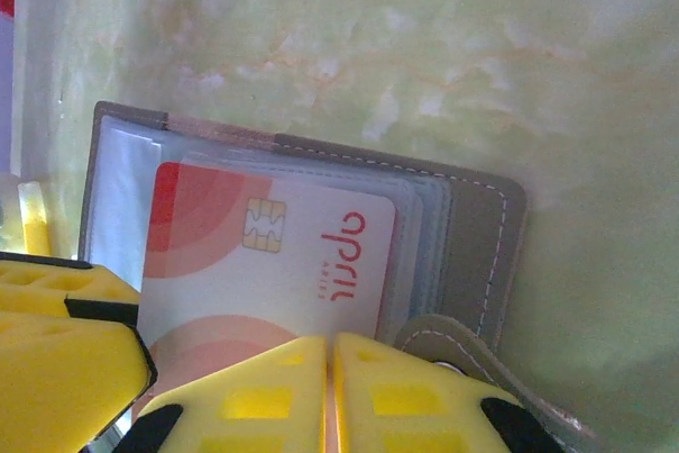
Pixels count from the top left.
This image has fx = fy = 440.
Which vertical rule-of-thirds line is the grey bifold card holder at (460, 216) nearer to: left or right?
right

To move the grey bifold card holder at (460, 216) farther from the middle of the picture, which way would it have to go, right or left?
right

